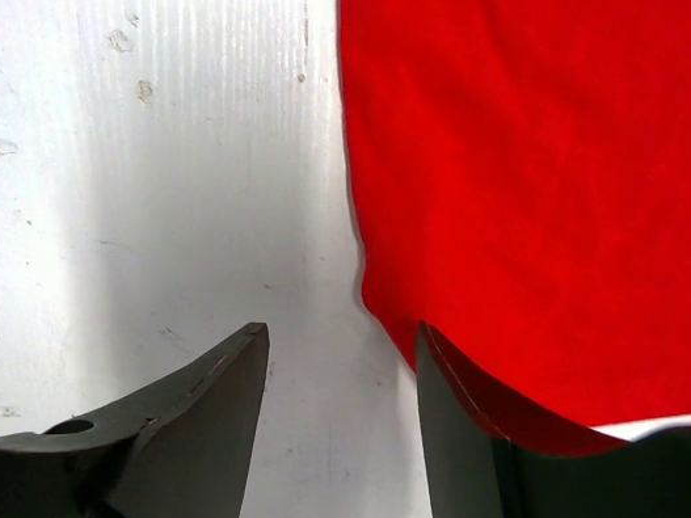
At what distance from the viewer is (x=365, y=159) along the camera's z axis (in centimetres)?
16.3

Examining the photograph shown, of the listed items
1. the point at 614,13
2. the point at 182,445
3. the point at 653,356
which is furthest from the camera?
the point at 653,356

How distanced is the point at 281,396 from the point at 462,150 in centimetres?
10.4

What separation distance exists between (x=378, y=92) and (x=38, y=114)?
0.347 feet

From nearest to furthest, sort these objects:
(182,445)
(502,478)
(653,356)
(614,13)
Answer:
1. (502,478)
2. (182,445)
3. (614,13)
4. (653,356)

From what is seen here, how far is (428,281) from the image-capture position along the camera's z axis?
0.559 feet

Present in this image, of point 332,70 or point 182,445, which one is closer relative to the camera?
point 182,445

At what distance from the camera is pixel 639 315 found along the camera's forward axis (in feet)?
0.569

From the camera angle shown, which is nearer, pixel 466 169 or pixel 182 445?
pixel 182 445

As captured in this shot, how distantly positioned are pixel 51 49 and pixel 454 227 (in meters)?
0.135

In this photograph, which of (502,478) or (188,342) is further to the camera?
(188,342)

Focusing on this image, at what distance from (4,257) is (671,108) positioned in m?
0.221

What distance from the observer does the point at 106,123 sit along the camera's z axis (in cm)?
16.3

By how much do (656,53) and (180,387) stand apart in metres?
0.165

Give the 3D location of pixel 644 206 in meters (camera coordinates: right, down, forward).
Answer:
(0.099, -0.017, 0.166)

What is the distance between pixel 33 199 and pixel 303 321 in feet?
0.314

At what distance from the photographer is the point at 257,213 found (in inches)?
6.62

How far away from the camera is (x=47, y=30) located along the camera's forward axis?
158 millimetres

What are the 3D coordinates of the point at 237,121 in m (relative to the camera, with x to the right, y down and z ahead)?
(-0.033, -0.043, 0.162)

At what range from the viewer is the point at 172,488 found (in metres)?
0.077

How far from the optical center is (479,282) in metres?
0.171

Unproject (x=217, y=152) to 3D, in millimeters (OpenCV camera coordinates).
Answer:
(-40, -33, 164)

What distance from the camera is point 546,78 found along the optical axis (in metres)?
0.158
